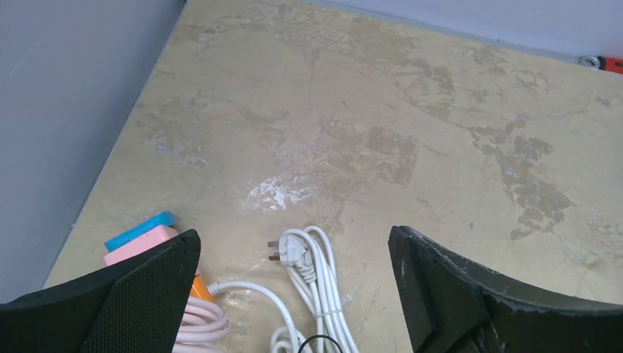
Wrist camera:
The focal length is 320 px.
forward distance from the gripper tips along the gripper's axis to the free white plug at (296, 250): 8.5 cm
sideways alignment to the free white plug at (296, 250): 1.3 cm to the left
